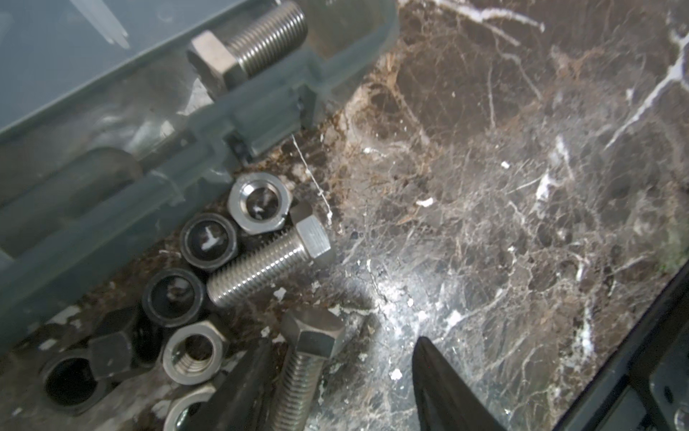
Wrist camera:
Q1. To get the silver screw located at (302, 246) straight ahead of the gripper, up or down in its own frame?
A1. Up

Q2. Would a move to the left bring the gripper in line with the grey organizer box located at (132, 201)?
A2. Yes

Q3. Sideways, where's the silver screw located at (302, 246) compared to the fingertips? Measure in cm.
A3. Left 1.4 cm

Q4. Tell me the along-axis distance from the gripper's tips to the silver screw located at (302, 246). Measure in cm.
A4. 1.7 cm

